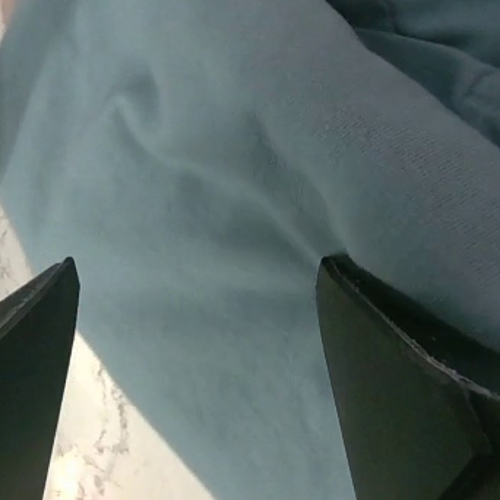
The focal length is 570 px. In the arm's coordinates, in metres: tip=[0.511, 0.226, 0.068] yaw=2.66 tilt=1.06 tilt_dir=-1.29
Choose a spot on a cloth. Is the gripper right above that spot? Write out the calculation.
Cloth: at (192, 129)
Going straight down, the gripper lands at: (254, 261)
Error right in the image ~ -0.012 m
Error up in the image ~ 0.038 m
Image right, in the arm's axes = (cos(yaw), sin(yaw)) = (cos(2.66), sin(2.66)) = (-0.886, 0.463)
Image up, in the arm's axes = (-sin(yaw), cos(yaw)) = (-0.463, -0.886)
Move = error right * image right + error up * image up = -0.012 * (-0.886, 0.463) + 0.038 * (-0.463, -0.886) = (-0.007, -0.039) m
Goal = tip + move = (0.511, 0.226) + (-0.007, -0.039) = (0.504, 0.187) m
Length of the move = sqrt((-0.007)**2 + (-0.039)**2) = 0.040 m
Lined up (within 0.02 m)? 0.040 >= 0.02, so no
